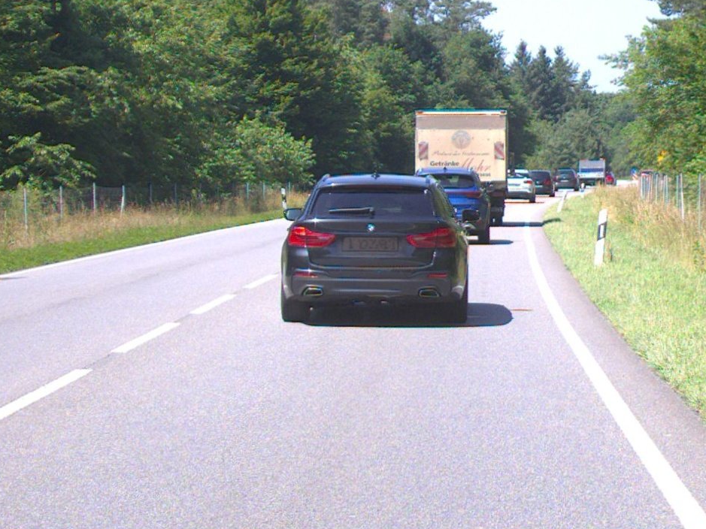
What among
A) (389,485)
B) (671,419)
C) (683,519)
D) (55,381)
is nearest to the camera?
(683,519)

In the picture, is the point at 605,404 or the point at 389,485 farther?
the point at 605,404

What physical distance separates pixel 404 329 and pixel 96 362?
521 cm

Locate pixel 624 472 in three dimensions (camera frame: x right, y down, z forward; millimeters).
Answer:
(1375, 1049, 13040)

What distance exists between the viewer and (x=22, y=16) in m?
77.4

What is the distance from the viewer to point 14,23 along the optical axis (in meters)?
76.5

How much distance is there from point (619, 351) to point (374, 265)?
11.8ft

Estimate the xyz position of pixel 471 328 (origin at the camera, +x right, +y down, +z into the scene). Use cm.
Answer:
(113, 61, 2464)

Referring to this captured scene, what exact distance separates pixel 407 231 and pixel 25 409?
851 cm

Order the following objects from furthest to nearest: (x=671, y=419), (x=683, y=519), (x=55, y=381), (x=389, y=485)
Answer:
(x=55, y=381) → (x=671, y=419) → (x=389, y=485) → (x=683, y=519)

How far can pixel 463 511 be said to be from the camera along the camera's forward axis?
38.0 ft

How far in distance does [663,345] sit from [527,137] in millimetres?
49146

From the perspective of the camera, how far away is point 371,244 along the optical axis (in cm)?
2442

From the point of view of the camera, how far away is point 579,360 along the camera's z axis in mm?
20458

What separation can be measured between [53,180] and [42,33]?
751 cm

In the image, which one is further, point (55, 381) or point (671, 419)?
point (55, 381)

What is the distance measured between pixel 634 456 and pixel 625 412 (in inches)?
99.1

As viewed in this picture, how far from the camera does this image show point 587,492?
12.2 meters

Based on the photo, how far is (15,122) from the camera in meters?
75.3

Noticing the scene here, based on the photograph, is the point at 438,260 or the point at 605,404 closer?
the point at 605,404

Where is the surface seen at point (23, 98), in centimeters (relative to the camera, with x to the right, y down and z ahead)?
(-968, -486, 7626)

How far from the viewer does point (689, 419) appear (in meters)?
15.8

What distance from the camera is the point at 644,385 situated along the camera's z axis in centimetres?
1825
